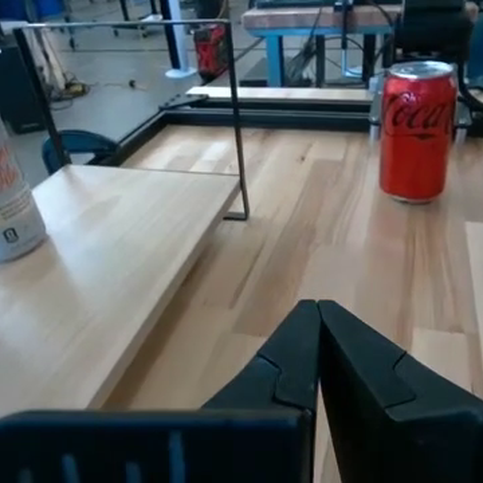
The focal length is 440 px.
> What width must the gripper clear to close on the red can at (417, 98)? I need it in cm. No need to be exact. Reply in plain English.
The red can at (417, 98): about 6 cm.
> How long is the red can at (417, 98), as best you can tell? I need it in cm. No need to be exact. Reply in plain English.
close to 13 cm
